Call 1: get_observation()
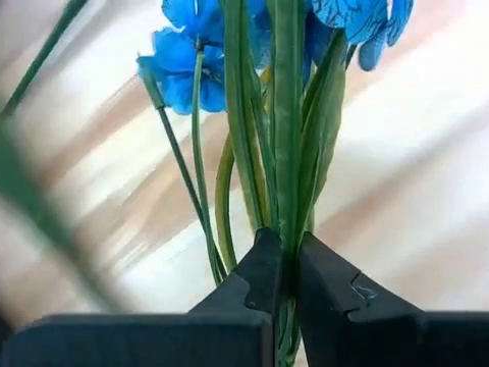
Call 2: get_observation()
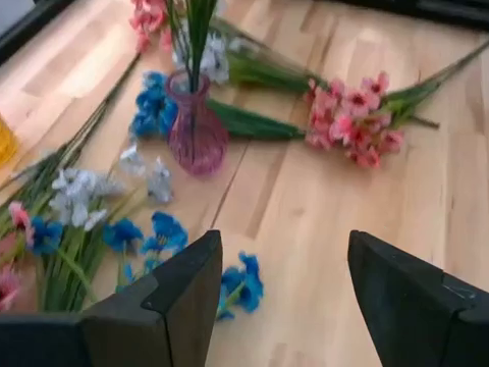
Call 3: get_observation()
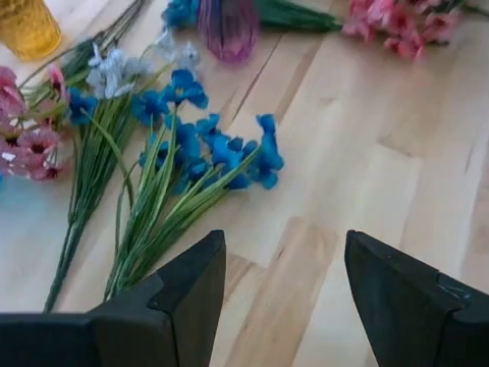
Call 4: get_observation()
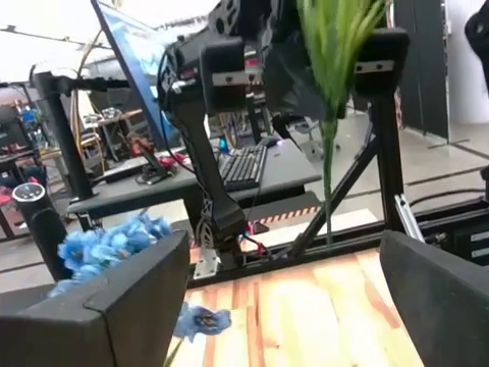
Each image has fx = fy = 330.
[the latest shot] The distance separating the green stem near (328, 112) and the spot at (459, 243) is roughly 624 millimetres.
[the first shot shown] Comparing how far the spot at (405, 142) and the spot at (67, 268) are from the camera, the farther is the spot at (67, 268).
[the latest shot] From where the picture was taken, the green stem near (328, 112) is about 235 millimetres away.
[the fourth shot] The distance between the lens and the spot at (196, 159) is 642 millimetres.
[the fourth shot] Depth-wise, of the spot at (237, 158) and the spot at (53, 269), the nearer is the spot at (237, 158).
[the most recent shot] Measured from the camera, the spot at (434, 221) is 699 millimetres away.
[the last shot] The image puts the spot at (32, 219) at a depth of 1467 millimetres.
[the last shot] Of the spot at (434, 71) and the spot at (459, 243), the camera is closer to the spot at (459, 243).
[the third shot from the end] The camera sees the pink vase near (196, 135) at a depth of 309 millimetres.
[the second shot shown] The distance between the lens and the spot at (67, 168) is 352 millimetres.
